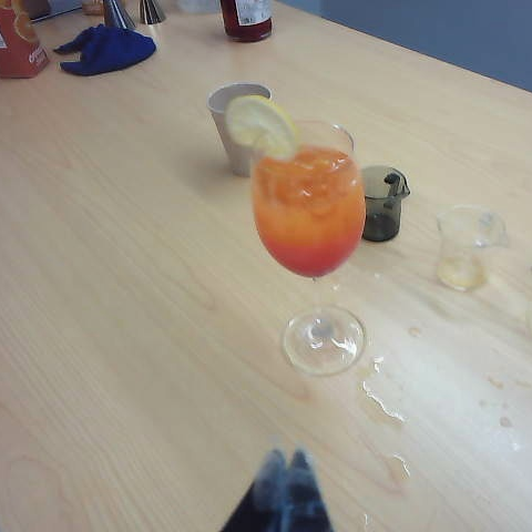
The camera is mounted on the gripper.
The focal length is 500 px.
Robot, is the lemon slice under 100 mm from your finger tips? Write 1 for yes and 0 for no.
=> 0
